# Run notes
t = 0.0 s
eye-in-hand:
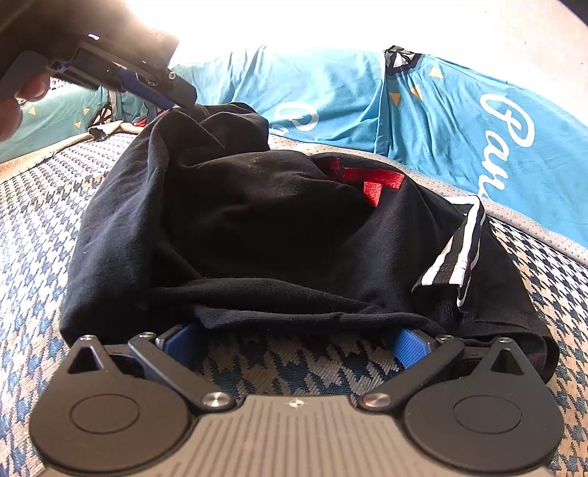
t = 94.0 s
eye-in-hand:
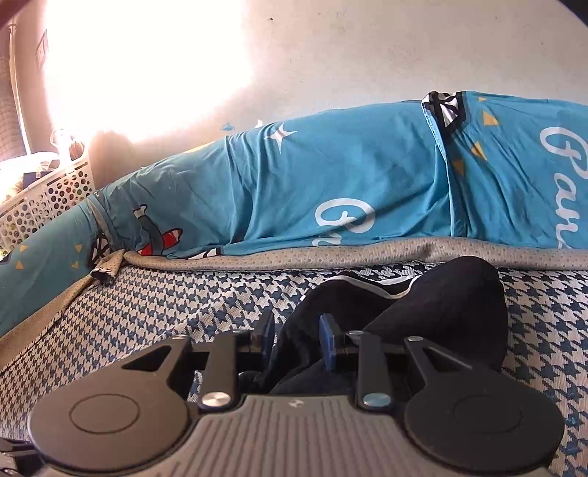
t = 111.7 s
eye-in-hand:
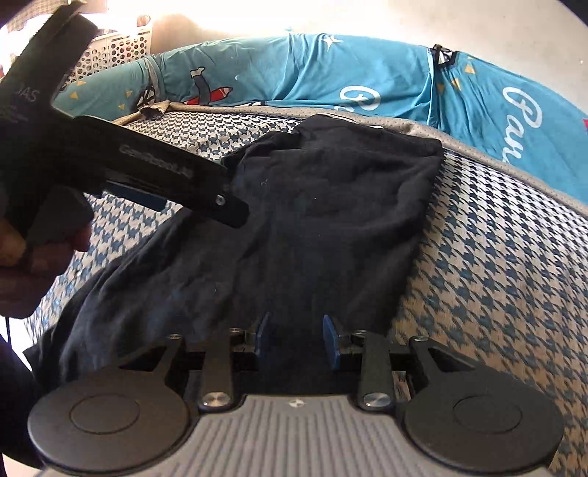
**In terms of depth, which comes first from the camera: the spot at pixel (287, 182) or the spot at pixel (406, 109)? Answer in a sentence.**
Comparing the spot at pixel (287, 182) and the spot at pixel (406, 109), the smaller distance from the camera belongs to the spot at pixel (287, 182).

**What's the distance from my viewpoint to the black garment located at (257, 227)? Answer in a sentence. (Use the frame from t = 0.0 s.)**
Seen from the camera, the black garment located at (257, 227) lies at a depth of 6.5 in.

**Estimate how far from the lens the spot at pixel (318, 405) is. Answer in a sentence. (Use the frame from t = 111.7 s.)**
Looking through the camera, the spot at pixel (318, 405) is about 2.2 in away.

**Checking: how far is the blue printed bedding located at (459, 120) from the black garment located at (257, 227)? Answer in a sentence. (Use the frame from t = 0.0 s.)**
The distance from the blue printed bedding located at (459, 120) to the black garment located at (257, 227) is 11.2 in.

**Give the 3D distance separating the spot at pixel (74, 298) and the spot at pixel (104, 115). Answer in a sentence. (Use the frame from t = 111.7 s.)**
The spot at pixel (104, 115) lies at a distance from the spot at pixel (74, 298) of about 22.7 in.

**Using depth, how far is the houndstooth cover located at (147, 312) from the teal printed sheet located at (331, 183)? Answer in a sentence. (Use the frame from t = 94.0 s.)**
Between the houndstooth cover located at (147, 312) and the teal printed sheet located at (331, 183), the distance is 11.8 in.

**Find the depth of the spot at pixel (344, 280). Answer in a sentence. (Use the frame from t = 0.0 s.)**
The z-distance from the camera to the spot at pixel (344, 280) is 6.2 in.

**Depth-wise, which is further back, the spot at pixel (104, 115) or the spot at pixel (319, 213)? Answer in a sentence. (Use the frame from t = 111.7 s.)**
Of the spot at pixel (104, 115) and the spot at pixel (319, 213), the more distant from the viewpoint is the spot at pixel (104, 115).

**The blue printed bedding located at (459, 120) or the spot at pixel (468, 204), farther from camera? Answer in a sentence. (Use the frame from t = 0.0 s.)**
For the blue printed bedding located at (459, 120) versus the spot at pixel (468, 204), the deeper object is the blue printed bedding located at (459, 120).

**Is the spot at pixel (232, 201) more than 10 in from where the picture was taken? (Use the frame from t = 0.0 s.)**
No.

